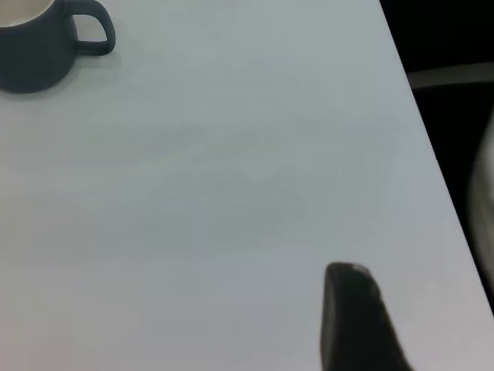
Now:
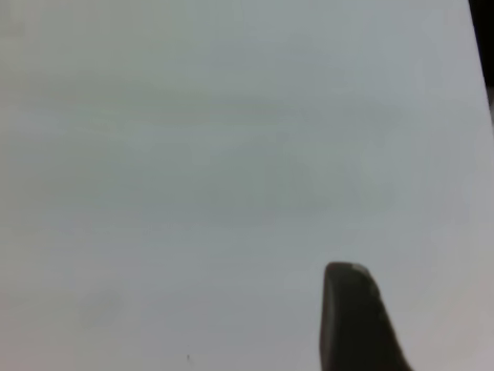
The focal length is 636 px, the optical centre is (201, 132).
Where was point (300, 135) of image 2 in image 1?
[233, 148]
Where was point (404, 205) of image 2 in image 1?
[342, 201]
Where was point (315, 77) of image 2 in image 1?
[239, 90]
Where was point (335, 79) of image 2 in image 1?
[259, 89]
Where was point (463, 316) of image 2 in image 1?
[414, 300]
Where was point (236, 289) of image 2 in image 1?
[190, 312]
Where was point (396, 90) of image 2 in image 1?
[319, 91]
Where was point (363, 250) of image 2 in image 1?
[309, 251]
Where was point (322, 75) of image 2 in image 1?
[246, 87]
